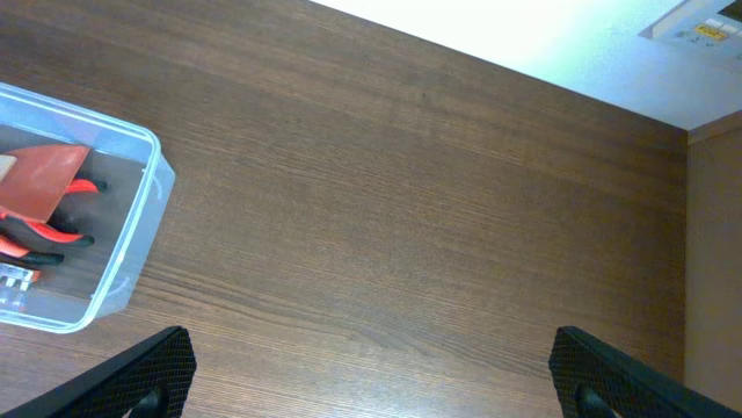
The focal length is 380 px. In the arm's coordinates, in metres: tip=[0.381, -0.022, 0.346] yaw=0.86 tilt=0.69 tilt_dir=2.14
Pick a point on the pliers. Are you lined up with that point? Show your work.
Pliers: pixel (65, 237)
Spot straight below the gripper: (299, 305)
Offset right in the image ≈ -0.235 m
Offset up in the image ≈ 0.066 m
Image right, in the arm's axes = (cos(yaw), sin(yaw)) = (cos(0.86), sin(0.86)) = (0.652, 0.758)
Image up, in the arm's axes = (-sin(yaw), cos(yaw)) = (-0.758, 0.652)
Move = offset right * image right + offset up * image up = -0.235 * (0.652, 0.758) + 0.066 * (-0.758, 0.652) = (-0.203, -0.135) m
Goal = tip + move = (0.381, -0.022) + (-0.203, -0.135) = (0.178, -0.157) m
Length of the move = sqrt((-0.203)^2 + (-0.135)^2) = 0.244 m
Lined up (within 0.02 m)? 0.244 >= 0.02, so no
